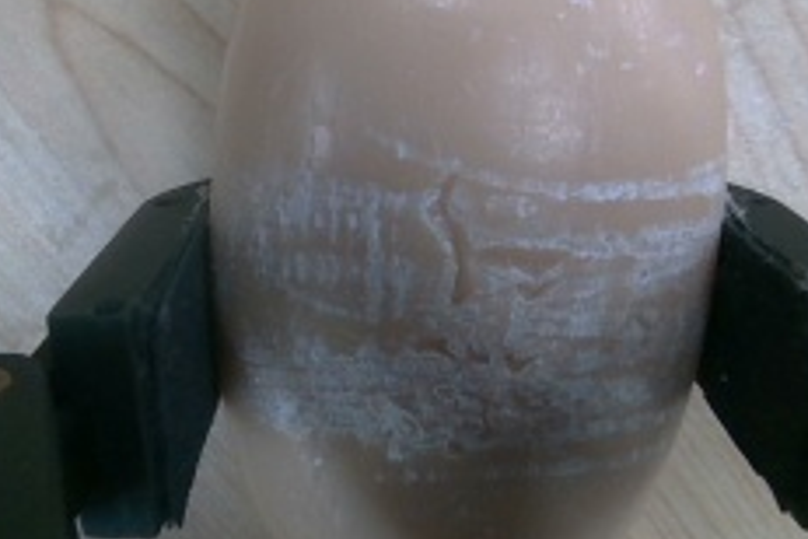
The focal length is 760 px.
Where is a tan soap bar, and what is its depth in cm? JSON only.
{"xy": [473, 229], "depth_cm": 6.5}
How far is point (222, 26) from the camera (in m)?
0.099
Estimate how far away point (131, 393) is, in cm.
6.5
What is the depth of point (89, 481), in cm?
6.8
